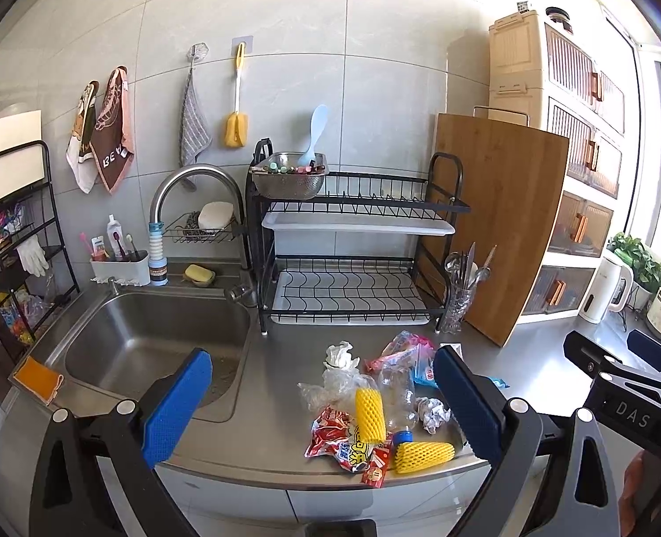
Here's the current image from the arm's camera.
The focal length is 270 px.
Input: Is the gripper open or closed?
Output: Both grippers look open.
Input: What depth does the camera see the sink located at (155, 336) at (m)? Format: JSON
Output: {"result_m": 0.749}
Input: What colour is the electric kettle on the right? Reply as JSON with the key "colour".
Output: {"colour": "white"}
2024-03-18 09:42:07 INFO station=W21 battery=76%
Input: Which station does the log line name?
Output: The log line names station W21.
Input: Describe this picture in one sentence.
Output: A kitchen counter with a metal sink, a two-tier dish rack and a pile of crumpled wrappers and other rubbish, seen between two pairs of gripper jaws.
